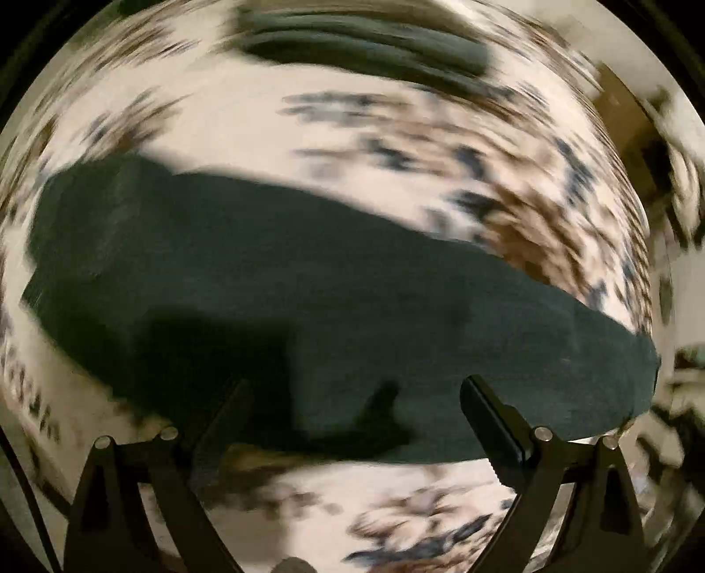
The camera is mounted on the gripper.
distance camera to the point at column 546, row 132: 27.5 cm.
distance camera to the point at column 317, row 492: 18.5 cm.
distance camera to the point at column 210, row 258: 17.8 cm.
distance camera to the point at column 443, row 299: 19.7 cm.
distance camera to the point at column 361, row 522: 18.7 cm.
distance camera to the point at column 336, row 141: 21.2 cm.
